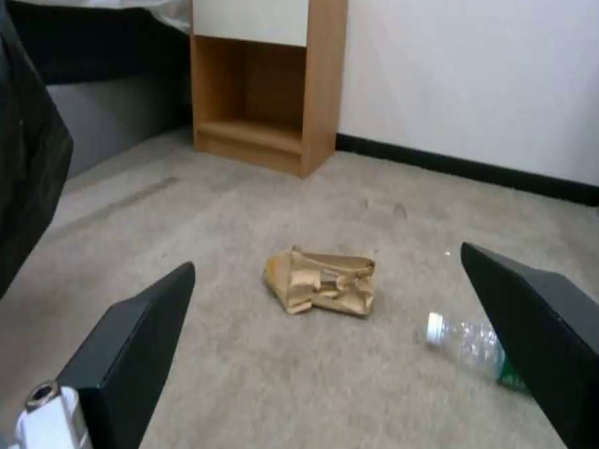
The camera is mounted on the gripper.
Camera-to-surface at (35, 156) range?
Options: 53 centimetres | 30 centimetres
30 centimetres
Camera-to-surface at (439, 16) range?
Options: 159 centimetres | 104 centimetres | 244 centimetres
104 centimetres
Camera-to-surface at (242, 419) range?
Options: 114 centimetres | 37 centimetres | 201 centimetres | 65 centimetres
37 centimetres
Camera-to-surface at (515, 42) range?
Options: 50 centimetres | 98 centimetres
98 centimetres
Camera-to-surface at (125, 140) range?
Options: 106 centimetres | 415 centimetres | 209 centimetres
106 centimetres
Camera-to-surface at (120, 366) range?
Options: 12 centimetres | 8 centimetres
8 centimetres
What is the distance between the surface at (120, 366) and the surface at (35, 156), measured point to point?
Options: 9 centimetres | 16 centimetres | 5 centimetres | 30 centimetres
30 centimetres
